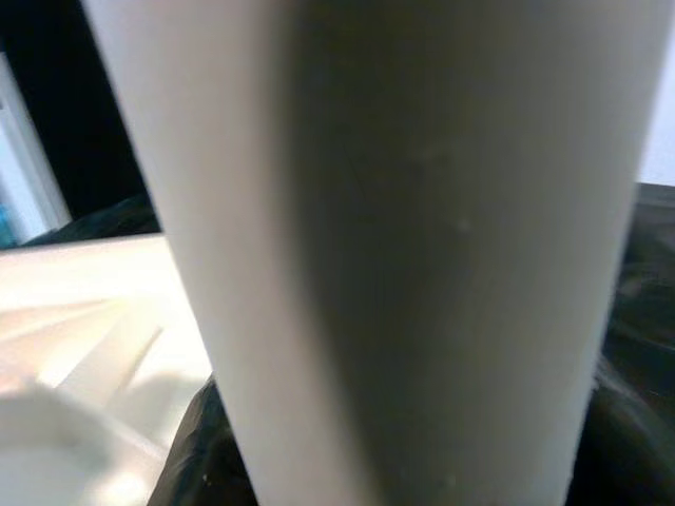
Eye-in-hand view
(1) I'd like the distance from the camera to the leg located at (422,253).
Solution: approx. 1.7 in
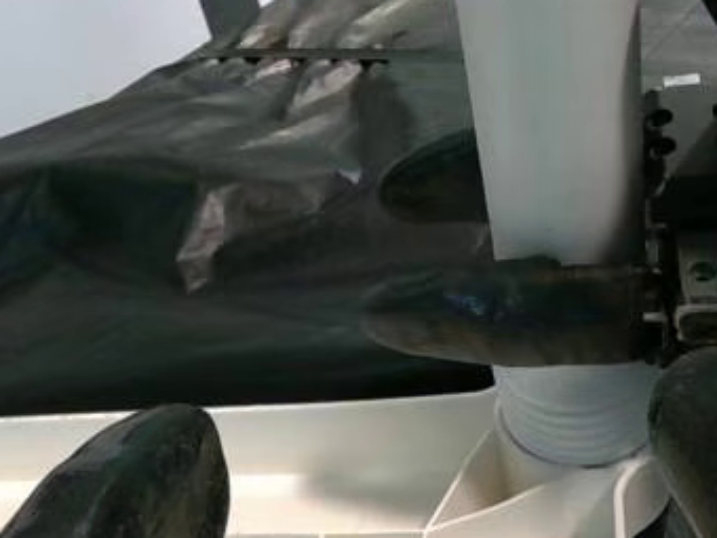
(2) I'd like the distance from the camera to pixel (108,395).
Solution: approx. 11.5 in
